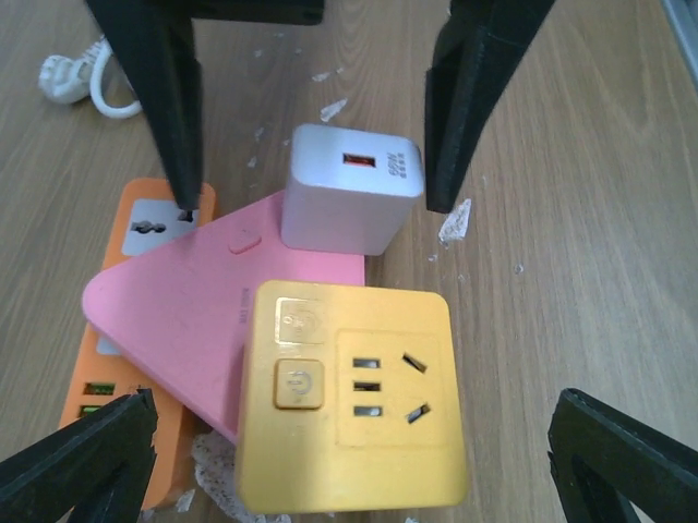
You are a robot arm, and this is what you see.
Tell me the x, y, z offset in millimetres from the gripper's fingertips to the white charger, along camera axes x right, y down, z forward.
2, -63, 59
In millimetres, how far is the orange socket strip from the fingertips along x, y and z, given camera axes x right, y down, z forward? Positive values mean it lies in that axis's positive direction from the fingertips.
-107, 14, 90
